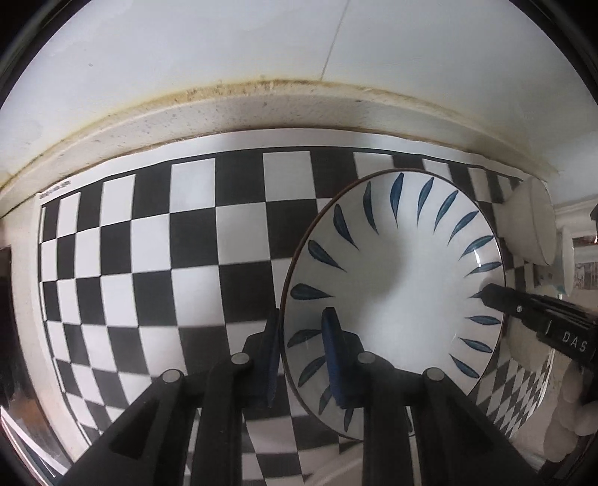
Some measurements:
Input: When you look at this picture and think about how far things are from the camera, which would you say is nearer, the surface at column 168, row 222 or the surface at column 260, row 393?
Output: the surface at column 260, row 393
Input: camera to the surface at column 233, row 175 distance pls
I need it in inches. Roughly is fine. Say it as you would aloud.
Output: six inches
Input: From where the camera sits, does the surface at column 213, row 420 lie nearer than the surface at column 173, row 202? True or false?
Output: true
